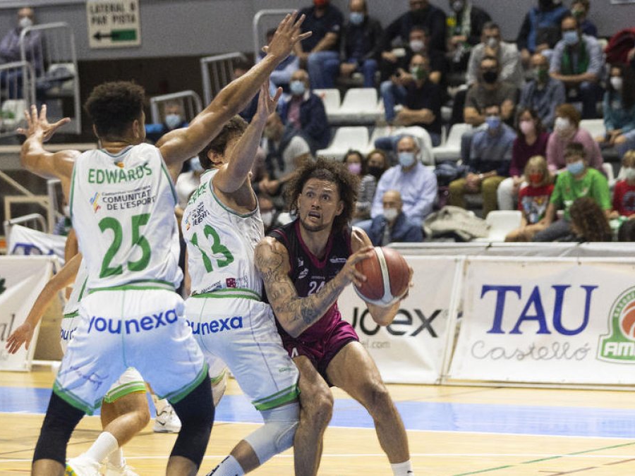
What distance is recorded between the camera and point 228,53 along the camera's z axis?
2037cm

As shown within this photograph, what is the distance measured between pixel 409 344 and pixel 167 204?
672cm

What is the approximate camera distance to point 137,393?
21.8 ft

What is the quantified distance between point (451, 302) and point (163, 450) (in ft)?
13.3

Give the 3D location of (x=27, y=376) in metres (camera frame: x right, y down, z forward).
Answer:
(-2.90, 1.39, 12.48)

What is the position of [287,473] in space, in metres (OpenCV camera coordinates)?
(-0.17, 1.37, 7.26)

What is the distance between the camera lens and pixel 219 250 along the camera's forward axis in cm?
609

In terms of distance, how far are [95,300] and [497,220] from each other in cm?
980

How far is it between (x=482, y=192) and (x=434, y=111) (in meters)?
1.76

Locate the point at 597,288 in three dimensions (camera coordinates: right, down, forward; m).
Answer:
(2.43, 0.43, 10.91)

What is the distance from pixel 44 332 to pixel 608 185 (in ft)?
20.8

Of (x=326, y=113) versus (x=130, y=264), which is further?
(x=326, y=113)

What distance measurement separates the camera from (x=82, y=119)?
21838 mm

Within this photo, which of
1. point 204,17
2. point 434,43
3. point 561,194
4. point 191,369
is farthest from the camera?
point 204,17

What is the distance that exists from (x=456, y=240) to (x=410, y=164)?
3.81 feet

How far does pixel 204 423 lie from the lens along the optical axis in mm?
5051

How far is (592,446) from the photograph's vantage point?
26.1ft

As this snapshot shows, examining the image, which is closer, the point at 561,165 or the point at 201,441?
the point at 201,441

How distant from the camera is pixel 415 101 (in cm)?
1627

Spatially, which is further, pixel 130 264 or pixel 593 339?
pixel 593 339

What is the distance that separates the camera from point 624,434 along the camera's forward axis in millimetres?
8436

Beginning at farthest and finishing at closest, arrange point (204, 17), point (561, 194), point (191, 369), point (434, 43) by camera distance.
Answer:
point (204, 17) > point (434, 43) > point (561, 194) > point (191, 369)

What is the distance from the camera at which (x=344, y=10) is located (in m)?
18.7
